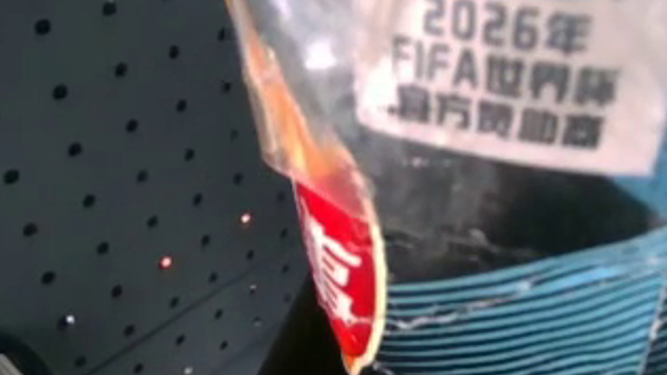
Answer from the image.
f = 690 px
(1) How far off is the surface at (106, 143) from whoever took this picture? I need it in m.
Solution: 0.295 m from the camera.
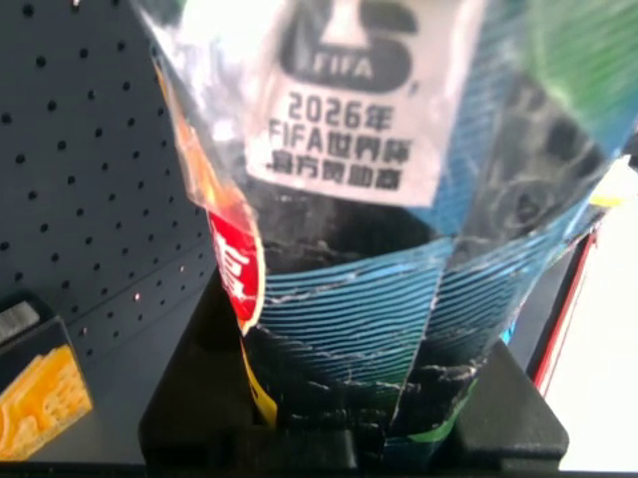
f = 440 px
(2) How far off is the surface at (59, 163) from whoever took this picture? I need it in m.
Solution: 0.258 m from the camera.
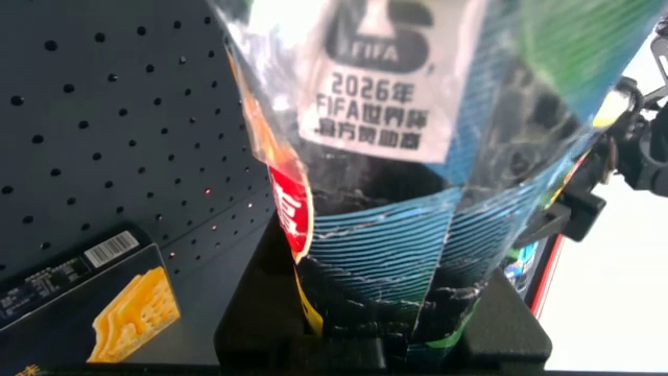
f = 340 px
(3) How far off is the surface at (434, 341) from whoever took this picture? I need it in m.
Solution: 0.068 m from the camera.
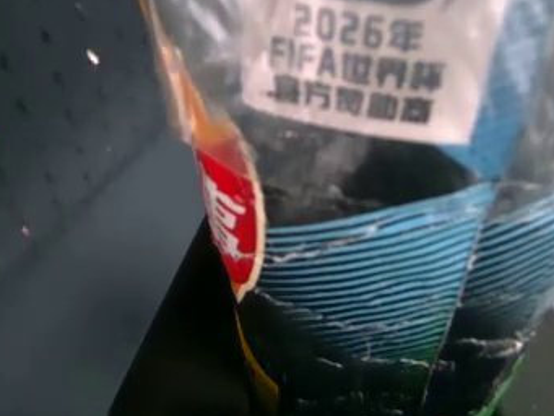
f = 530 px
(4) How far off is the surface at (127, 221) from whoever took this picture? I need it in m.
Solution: 0.322 m from the camera.
